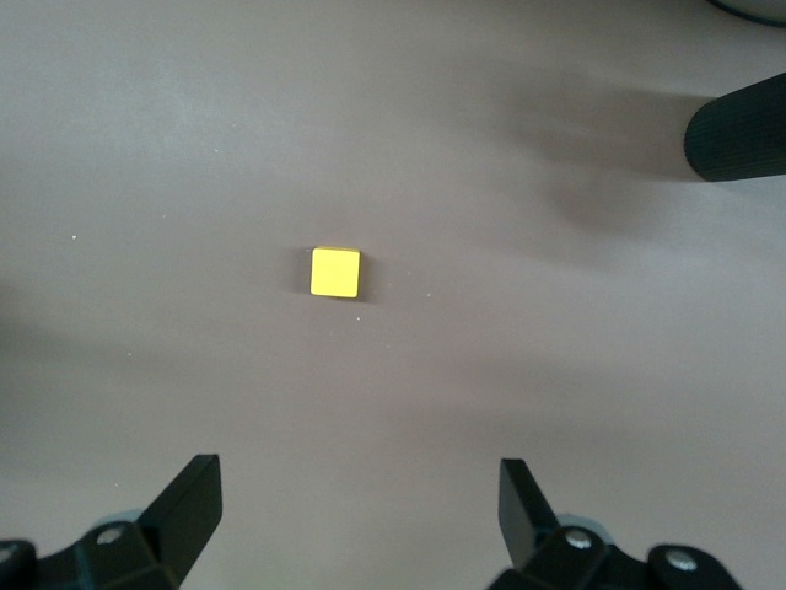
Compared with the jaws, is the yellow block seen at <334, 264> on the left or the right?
Left.
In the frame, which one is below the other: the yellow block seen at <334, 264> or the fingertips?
The fingertips.
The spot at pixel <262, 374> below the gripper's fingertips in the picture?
No.
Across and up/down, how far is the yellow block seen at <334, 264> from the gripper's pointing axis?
5.1 centimeters left and 5.3 centimeters up.
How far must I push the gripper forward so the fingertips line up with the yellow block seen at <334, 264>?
Around 35.3 centimeters.
